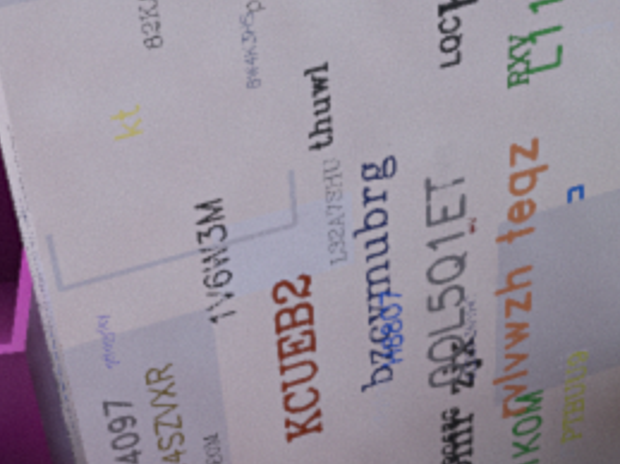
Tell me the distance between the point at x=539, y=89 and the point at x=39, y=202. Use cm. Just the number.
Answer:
14.8
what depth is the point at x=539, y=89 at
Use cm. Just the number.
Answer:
37.9
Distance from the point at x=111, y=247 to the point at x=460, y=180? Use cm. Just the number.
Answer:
10.6
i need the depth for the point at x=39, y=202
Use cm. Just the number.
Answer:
33.6
